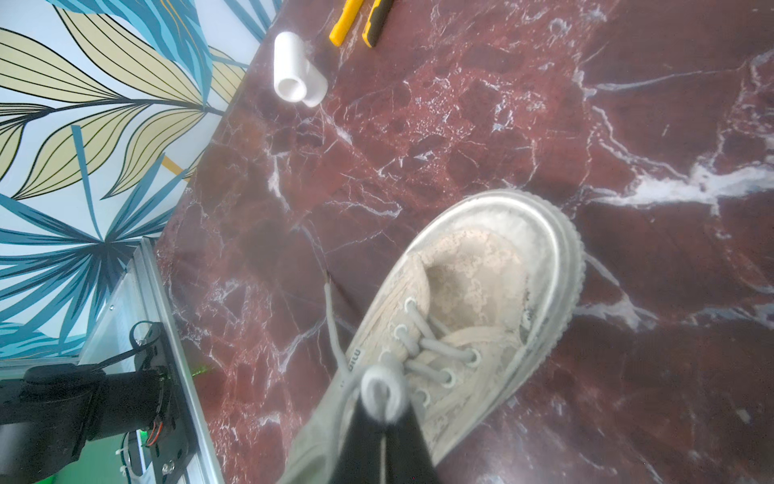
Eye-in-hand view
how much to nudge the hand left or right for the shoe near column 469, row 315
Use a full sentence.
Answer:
The lateral shift required before the jaws line up with the shoe near column 469, row 315 is 5.0 cm right.
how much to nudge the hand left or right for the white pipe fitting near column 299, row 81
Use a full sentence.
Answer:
The lateral shift required before the jaws line up with the white pipe fitting near column 299, row 81 is 8.9 cm left.
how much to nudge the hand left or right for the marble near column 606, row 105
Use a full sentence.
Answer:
The lateral shift required before the jaws line up with the marble near column 606, row 105 is 14.2 cm right.
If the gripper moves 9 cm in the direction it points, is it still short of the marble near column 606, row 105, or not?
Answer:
Yes
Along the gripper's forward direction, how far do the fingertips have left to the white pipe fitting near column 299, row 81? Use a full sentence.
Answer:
In the pointing direction, the distance still to close between the jaws and the white pipe fitting near column 299, row 81 is 26.5 cm.
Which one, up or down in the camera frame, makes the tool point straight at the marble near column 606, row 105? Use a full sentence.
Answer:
In image space, the end effector points at the marble near column 606, row 105 after moving up.
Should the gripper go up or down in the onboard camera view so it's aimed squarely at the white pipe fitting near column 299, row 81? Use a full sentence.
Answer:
In the camera picture, the vertical way to aim at the white pipe fitting near column 299, row 81 is up.
